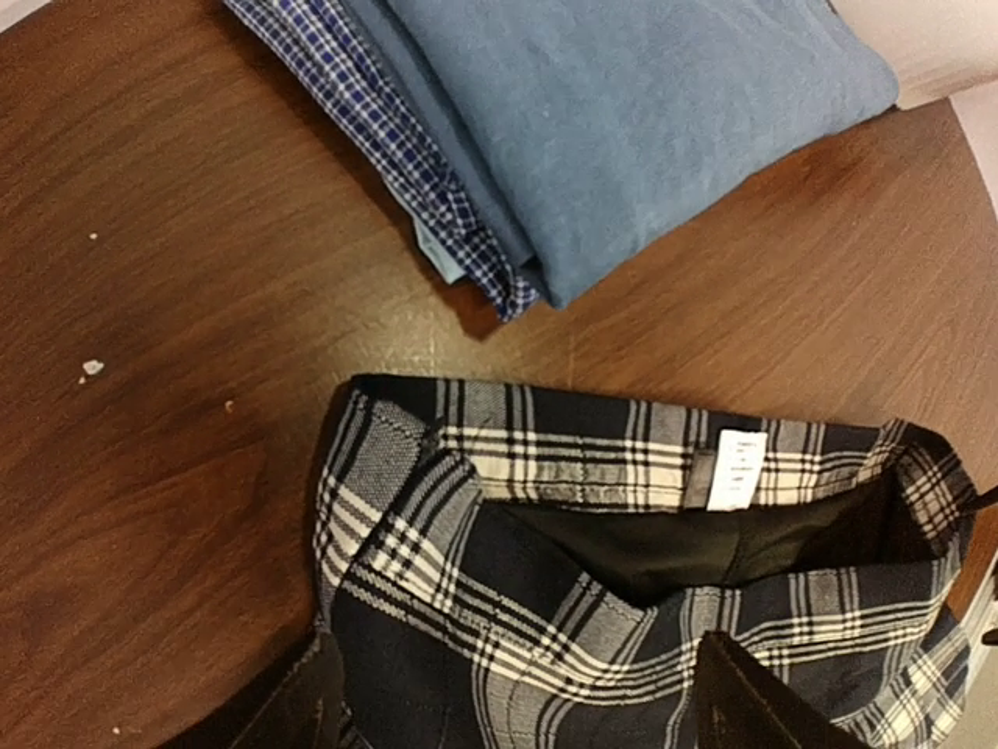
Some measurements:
Give the along-axis distance from the fingertip plane to the white tag. Roughly is fine.
=> About 13 centimetres.
Is the gap between the fingertips and the plaid cloth near (479, 638) smaller than 4.9 centimetres? Reply YES or NO.
=> NO.
Left or right of the claw is the white tag?
=> Right.
